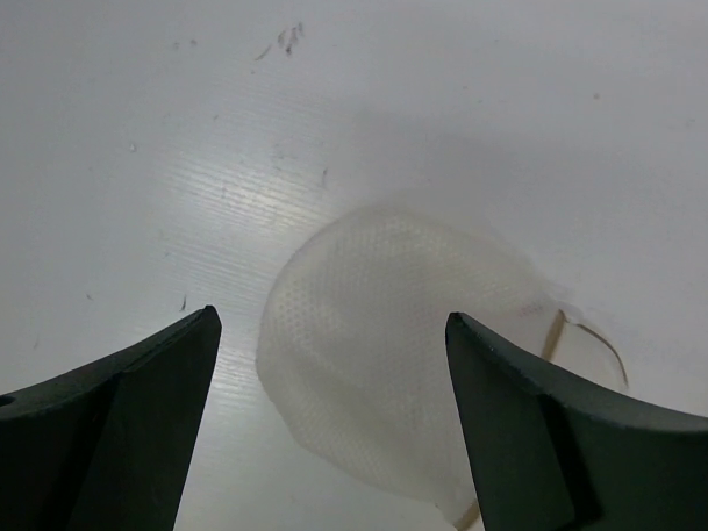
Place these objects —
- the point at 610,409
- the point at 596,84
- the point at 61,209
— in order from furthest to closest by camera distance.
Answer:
the point at 596,84 > the point at 61,209 > the point at 610,409

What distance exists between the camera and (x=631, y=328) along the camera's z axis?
1.229 ft

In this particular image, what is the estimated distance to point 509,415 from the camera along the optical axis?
3.67 inches

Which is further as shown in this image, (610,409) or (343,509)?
(343,509)

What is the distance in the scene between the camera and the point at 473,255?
36.1cm

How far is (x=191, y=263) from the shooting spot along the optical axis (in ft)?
1.123

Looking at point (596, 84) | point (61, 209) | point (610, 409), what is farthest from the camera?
point (596, 84)

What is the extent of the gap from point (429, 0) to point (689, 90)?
0.225 meters

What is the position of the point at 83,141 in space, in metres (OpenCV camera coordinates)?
(-0.201, -0.092, 0.332)

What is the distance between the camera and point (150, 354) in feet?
0.333

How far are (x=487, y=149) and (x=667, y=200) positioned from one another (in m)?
0.158

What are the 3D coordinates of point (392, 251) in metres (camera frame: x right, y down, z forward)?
(0.030, -0.011, 0.355)

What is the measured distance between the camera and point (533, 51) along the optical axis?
14.07 inches

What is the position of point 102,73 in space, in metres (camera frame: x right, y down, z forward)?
(-0.186, -0.142, 0.332)

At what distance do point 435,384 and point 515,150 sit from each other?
0.195m

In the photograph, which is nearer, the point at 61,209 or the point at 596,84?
the point at 61,209

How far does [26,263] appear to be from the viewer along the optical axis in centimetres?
33.2

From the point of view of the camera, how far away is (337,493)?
0.360m

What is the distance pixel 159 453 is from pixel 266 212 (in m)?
0.256

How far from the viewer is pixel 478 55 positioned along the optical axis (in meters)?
0.354

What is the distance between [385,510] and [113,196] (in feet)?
1.060

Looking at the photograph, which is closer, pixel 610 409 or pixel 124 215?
pixel 610 409

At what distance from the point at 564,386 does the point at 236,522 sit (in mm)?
348
